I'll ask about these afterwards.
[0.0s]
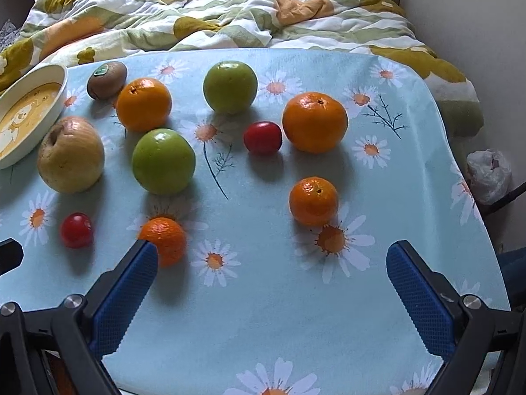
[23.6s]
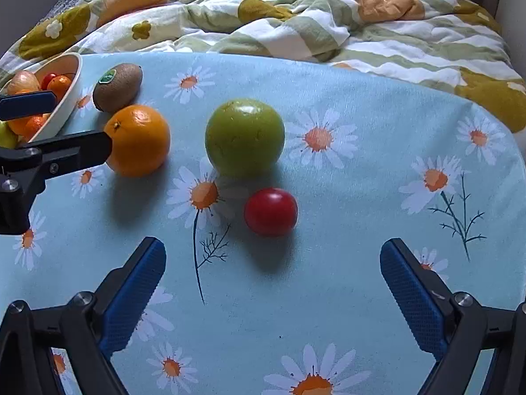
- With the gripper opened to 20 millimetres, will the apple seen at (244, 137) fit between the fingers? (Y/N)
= N
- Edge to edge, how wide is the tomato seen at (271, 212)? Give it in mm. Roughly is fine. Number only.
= 33
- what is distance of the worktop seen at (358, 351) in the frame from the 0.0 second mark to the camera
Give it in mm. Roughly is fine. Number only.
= 150
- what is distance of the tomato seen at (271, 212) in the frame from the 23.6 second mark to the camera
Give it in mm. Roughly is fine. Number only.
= 160
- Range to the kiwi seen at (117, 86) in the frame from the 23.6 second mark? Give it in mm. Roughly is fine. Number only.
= 237
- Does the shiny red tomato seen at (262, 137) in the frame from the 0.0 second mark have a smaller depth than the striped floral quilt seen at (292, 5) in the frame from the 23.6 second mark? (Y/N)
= Y
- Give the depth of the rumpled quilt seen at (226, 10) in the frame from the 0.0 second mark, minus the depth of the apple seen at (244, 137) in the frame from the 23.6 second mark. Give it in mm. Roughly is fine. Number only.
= 662
